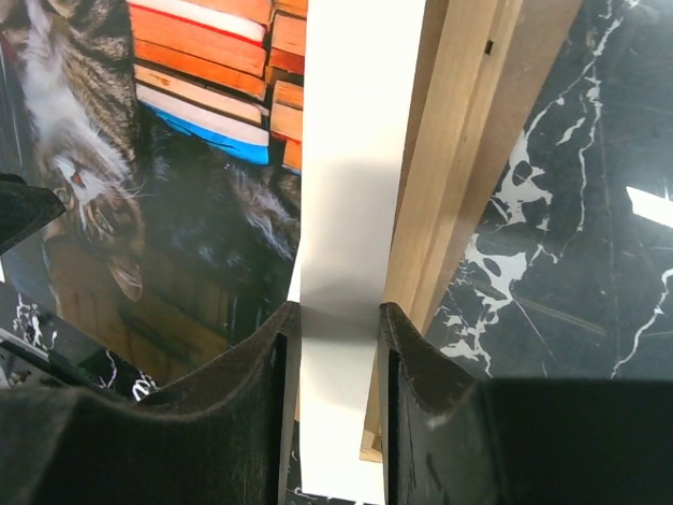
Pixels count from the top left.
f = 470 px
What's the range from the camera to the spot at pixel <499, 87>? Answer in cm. ~16.5 centimetres
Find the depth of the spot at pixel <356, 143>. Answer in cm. ~11.7 centimetres
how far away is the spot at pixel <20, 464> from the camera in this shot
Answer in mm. ~32 millimetres
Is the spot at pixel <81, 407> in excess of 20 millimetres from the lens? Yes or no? yes
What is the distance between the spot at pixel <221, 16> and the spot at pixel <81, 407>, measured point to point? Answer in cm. ~20.5 centimetres
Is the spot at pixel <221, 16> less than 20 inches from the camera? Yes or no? yes
